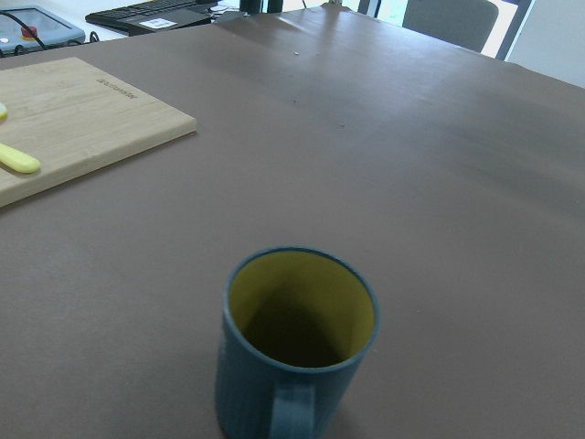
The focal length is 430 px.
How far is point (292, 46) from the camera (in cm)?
91.0
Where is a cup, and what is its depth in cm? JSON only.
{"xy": [302, 320], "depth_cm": 27.3}
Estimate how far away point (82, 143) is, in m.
0.44
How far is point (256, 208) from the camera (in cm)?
43.5
